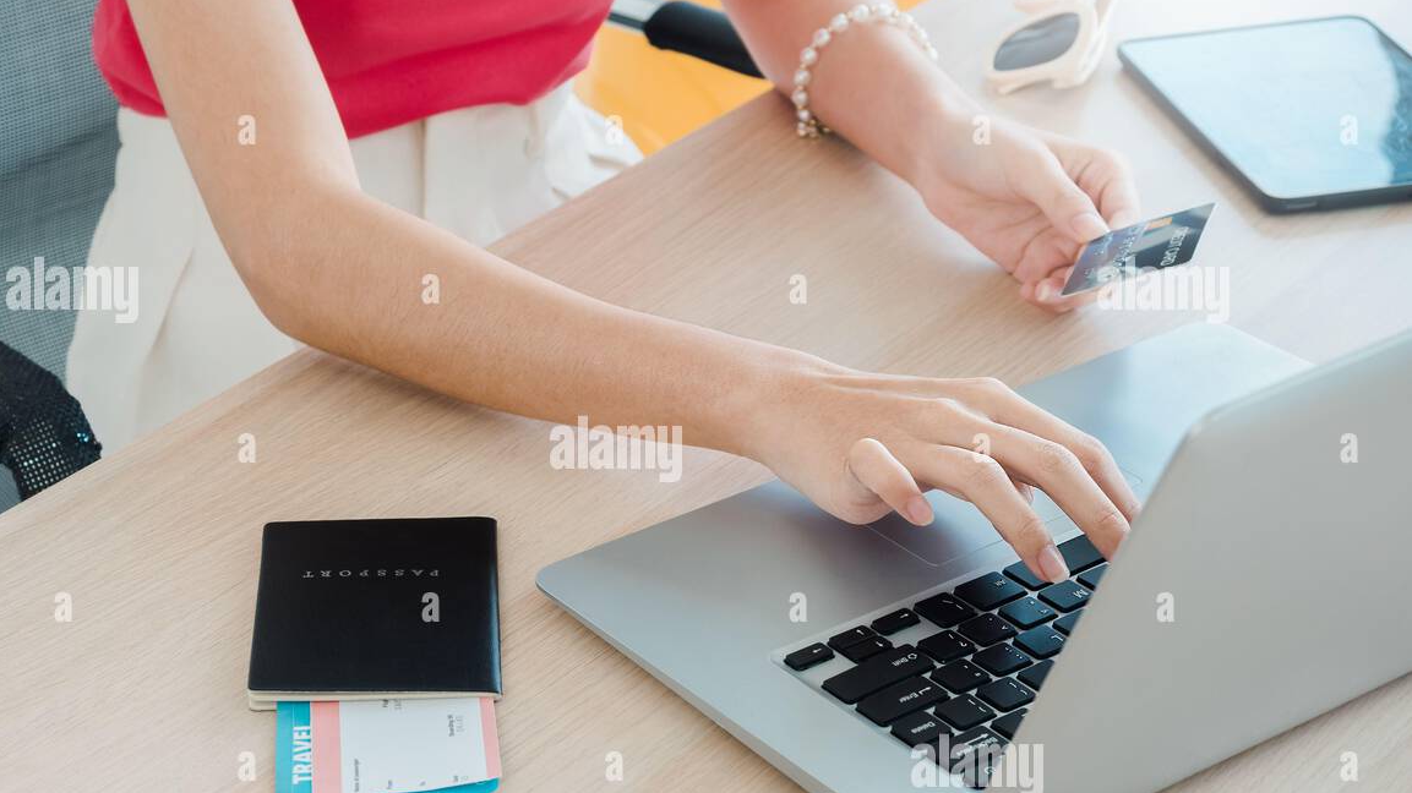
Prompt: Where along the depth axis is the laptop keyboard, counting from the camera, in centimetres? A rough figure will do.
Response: 113 cm

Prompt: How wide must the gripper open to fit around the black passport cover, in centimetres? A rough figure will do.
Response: 11 cm

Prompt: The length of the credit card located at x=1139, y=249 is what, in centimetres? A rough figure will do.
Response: 9 cm

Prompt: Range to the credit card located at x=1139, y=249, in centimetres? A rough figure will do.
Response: 136 cm

